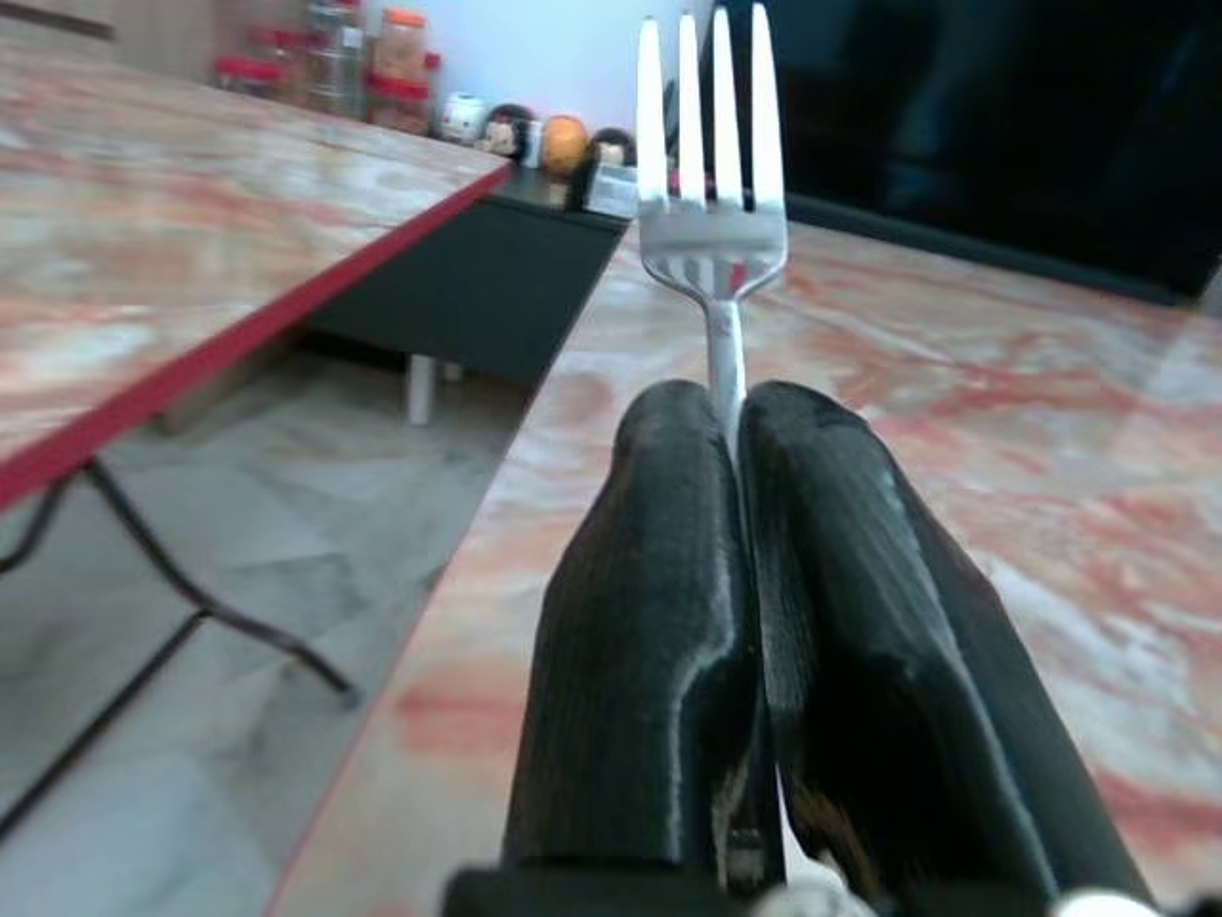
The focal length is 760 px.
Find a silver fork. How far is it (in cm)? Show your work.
Position in the image: (715, 249)
Opposite edges: (642, 242), (785, 232)
Size in pixels = sqrt((785 - 642)^2 + (242 - 232)^2) = 143 px
Real size: about 2.3 cm
Depth = focal length * real size / size in pixels = 760 * 2.3 / 143 = 12.2 cm
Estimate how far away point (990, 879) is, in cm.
6.5
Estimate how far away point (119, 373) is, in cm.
29.1
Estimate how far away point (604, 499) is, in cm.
7.5
